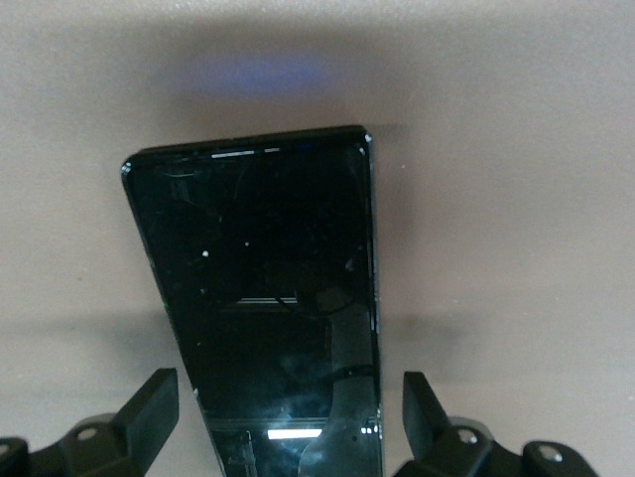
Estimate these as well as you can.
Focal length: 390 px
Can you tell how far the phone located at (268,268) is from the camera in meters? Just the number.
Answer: 0.121
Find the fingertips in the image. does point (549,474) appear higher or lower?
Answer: lower
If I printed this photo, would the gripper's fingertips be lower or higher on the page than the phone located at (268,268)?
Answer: lower
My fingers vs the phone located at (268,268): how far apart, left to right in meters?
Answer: left: 0.006
